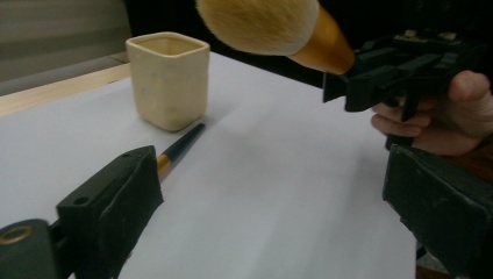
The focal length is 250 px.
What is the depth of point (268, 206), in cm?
26.8
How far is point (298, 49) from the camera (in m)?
0.120
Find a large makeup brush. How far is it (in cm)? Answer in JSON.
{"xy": [288, 28], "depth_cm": 10.5}
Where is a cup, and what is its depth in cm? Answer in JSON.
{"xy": [159, 78], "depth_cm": 29.8}
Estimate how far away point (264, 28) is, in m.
0.103
